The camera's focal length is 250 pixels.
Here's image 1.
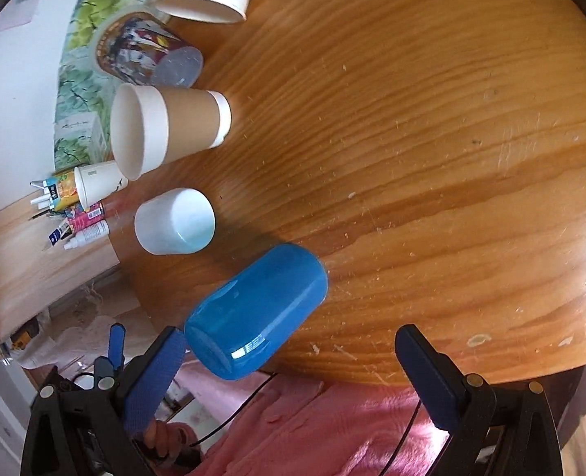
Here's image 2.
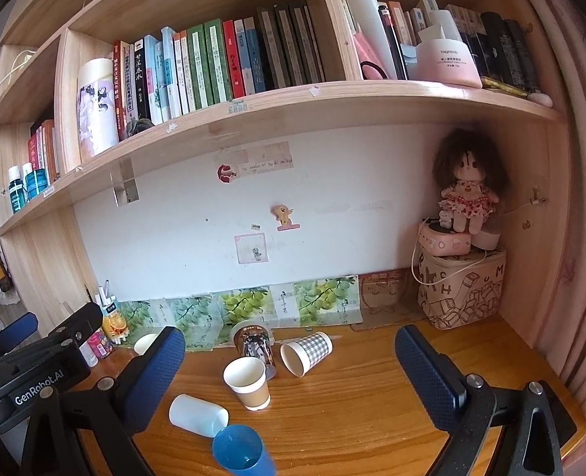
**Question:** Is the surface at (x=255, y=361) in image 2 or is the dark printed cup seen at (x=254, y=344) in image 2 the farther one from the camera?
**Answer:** the dark printed cup seen at (x=254, y=344) in image 2

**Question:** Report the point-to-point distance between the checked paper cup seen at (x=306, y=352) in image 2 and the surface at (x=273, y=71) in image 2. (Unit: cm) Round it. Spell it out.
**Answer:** forty-eight centimetres

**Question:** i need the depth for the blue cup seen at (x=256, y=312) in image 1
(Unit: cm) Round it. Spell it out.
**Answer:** fifteen centimetres

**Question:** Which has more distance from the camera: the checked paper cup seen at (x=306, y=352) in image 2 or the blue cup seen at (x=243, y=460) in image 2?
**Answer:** the checked paper cup

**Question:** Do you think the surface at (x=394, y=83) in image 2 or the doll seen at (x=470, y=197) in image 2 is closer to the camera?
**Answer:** the surface at (x=394, y=83) in image 2

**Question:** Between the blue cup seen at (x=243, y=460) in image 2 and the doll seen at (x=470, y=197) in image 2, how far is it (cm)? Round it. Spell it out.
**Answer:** sixty-two centimetres

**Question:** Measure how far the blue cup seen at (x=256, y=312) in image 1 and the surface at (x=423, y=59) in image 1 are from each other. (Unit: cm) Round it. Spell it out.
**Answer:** eighteen centimetres

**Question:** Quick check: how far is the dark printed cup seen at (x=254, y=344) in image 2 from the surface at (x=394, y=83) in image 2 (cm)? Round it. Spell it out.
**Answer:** forty-seven centimetres

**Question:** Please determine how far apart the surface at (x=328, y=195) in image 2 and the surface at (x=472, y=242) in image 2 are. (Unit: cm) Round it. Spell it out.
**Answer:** thirty-four centimetres

